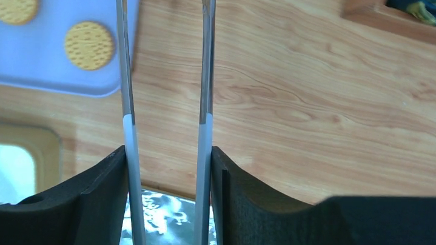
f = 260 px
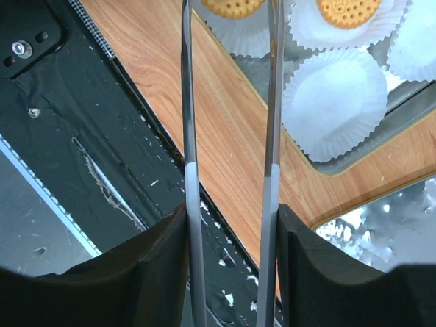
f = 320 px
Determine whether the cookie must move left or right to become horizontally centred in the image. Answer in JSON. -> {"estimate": "left"}
